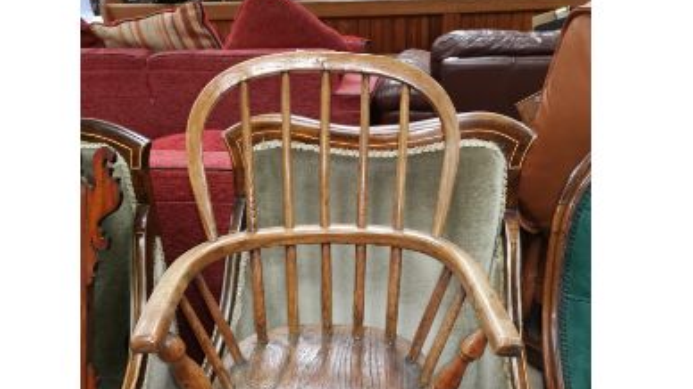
Camera distance of the striped cushion at (163, 31)?
Options: 3.01 m | 5.96 m

3.01 m

Depth of the spot at pixel (97, 154) from the viewer?
Options: 1.23 m | 1.77 m | 0.86 m | 2.53 m

1.77 m

In three-dimensional space, how far apart are the spot at pixel (300, 364) and the striped cushion at (163, 31)?
Options: 1.70 m | 3.71 m | 0.78 m | 8.10 m

1.70 m

